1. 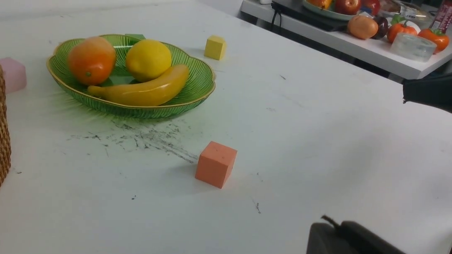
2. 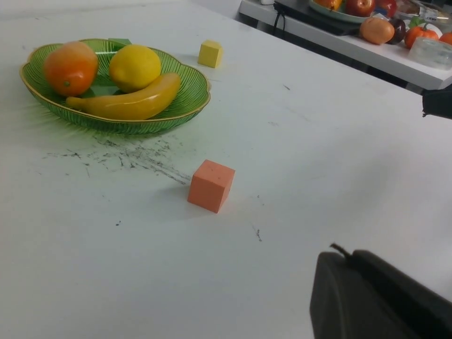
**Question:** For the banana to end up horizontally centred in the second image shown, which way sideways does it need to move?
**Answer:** Right.

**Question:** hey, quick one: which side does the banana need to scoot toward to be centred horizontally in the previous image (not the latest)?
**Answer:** Right.

